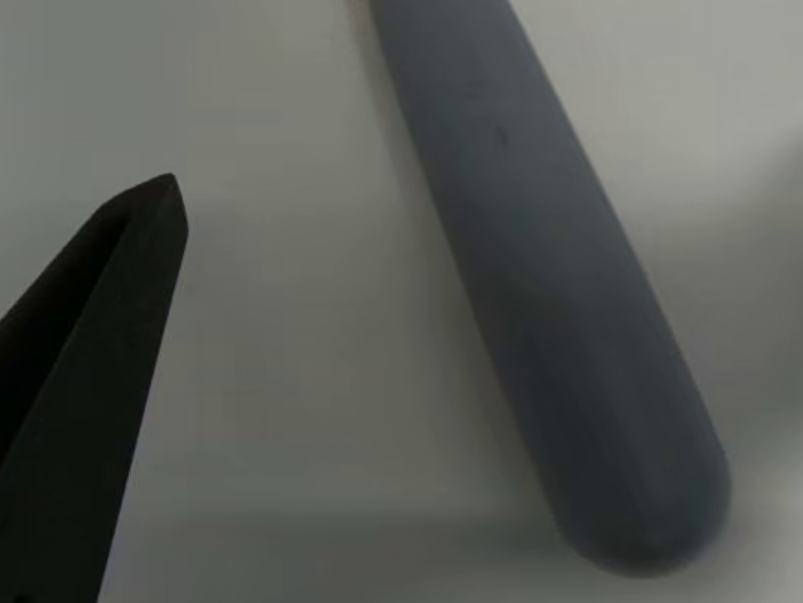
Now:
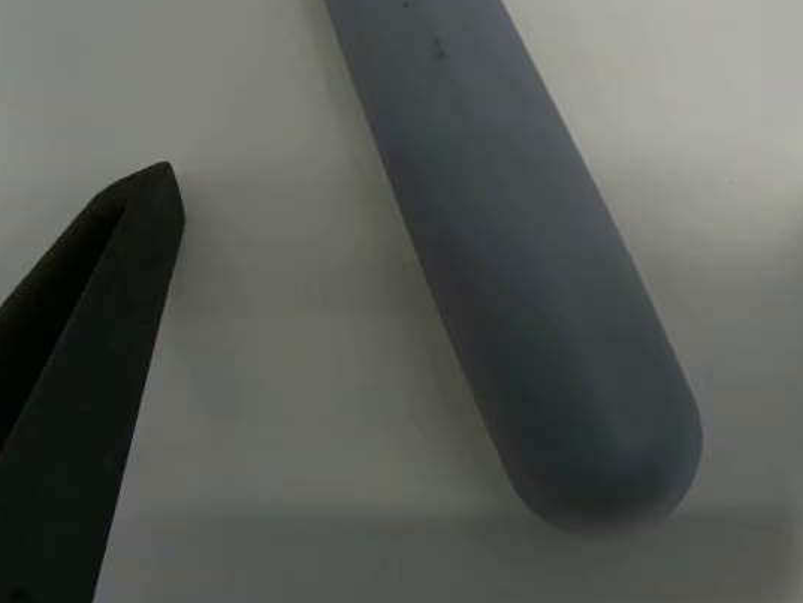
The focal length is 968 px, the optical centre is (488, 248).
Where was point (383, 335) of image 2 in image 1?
[434, 379]
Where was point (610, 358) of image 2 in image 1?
[647, 400]
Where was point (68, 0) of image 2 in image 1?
[150, 74]
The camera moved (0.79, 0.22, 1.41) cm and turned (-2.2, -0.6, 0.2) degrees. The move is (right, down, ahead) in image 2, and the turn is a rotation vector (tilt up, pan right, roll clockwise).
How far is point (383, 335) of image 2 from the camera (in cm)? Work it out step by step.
Match in image 1: (434, 379)
Lens distortion: small
Without the rotation = (434, 379) rotated by (2.2, 0.6, -0.2) degrees = (445, 341)
Shift in x = 445 - 383 = 62 px
Pixels from centre = 445 - 488 = -43 px
Depth = (focal length × move right - pixels from centre × move ahead) / shift = (968 × 0.79 - (-43) × 1.41) / 62 = (764.72 - (-60.63)) / 62 = 825.35 / 62 = 13.3 cm
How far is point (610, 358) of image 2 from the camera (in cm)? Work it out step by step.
Match in image 1: (647, 400)
Lens distortion: small
Without the rotation = (647, 400) rotated by (2.2, 0.6, -0.2) degrees = (657, 362)
Shift in x = 657 - 610 = 47 px
Pixels from centre = 657 - 488 = 169 px
Depth = (focal length × move right - pixels from centre × move ahead) / shift = (968 × 0.79 - 169 × 1.41) / 47 = (764.72 - 238.29) / 47 = 526.43 / 47 = 11.2 cm
